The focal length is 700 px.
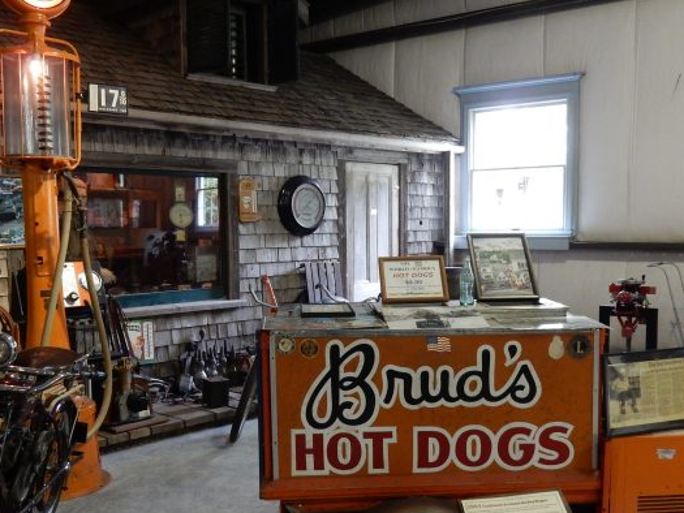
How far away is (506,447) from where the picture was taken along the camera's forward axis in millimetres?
3035

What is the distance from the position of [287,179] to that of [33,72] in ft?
12.3

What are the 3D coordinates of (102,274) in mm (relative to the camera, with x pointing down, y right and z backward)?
(160, -2110, -6243)

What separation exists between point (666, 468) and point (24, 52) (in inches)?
170

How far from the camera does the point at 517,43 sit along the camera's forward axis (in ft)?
30.8

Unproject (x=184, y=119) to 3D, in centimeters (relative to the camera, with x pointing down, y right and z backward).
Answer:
(-128, -147, -669)

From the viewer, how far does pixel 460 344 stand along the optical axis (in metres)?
3.00

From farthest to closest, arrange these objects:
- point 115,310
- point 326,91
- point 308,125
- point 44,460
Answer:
1. point 326,91
2. point 308,125
3. point 115,310
4. point 44,460

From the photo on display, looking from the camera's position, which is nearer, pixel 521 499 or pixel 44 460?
pixel 521 499

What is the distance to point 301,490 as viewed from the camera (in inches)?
117

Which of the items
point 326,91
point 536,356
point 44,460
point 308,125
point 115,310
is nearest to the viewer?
point 536,356

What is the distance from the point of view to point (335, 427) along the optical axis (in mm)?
3020

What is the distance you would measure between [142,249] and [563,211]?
5255 millimetres

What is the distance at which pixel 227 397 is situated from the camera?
657 cm

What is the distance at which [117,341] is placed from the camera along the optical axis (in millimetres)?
6058

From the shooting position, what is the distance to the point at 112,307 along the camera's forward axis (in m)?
6.13

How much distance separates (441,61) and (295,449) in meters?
8.21

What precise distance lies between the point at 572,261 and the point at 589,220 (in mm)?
545

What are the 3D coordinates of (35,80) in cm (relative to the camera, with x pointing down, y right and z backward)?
(-110, -192, -453)

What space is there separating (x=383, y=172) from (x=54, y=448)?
6219 millimetres

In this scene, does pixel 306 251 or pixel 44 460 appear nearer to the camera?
pixel 44 460

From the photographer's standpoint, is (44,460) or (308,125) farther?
(308,125)

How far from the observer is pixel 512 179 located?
9606 mm
